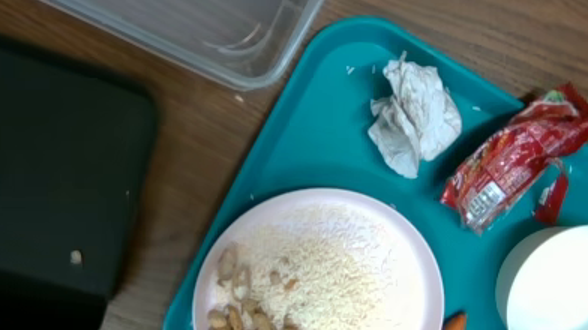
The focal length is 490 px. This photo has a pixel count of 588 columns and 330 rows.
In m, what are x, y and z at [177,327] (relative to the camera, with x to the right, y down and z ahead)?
(-0.086, 0.121, 0.363)

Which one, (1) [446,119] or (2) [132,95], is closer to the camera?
(1) [446,119]

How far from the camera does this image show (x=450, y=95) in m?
0.361

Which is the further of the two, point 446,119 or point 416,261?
point 416,261

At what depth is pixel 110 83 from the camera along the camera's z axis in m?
0.352

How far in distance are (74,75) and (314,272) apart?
21.5 centimetres

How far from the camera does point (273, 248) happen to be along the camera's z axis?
359mm

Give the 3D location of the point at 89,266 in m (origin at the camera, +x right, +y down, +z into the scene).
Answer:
(-0.147, 0.074, 0.362)

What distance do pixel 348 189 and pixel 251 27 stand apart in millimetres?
134

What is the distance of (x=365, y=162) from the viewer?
1.188ft

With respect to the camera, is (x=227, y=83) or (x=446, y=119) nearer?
(x=446, y=119)

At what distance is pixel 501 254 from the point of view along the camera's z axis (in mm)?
372

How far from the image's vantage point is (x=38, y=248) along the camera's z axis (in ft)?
1.179

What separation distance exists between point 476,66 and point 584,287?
19.4 centimetres

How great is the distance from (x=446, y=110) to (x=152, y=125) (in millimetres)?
204

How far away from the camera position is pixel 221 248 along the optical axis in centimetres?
35.5

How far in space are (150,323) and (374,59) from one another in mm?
257

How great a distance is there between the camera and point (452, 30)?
0.360 metres

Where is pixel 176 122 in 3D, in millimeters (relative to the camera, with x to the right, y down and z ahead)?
(-82, -29, 358)

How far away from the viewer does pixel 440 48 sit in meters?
0.360

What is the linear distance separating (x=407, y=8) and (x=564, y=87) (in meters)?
0.127
